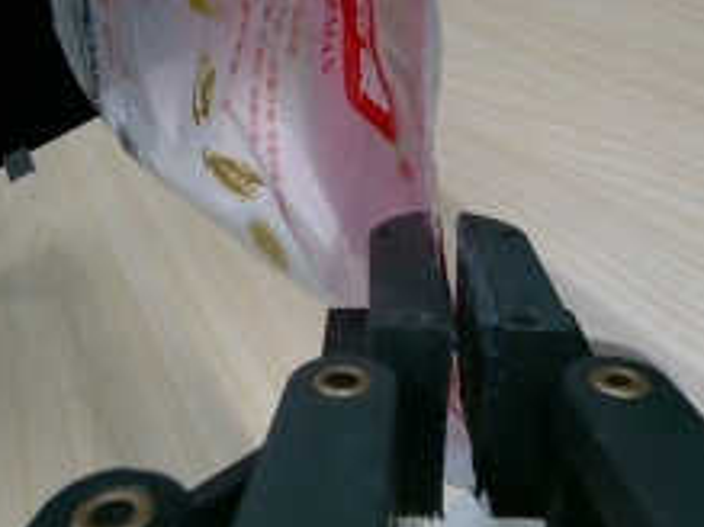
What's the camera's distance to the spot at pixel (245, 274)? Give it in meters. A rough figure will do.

Approx. 0.39 meters.

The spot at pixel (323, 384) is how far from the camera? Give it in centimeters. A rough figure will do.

Approx. 7 centimeters.

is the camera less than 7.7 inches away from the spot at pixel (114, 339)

Nope.

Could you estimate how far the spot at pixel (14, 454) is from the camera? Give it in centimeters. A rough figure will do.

Approx. 35 centimeters.

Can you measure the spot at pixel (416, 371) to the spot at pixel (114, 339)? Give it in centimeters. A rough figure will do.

Approx. 33 centimeters.

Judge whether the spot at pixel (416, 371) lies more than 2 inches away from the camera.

Yep.

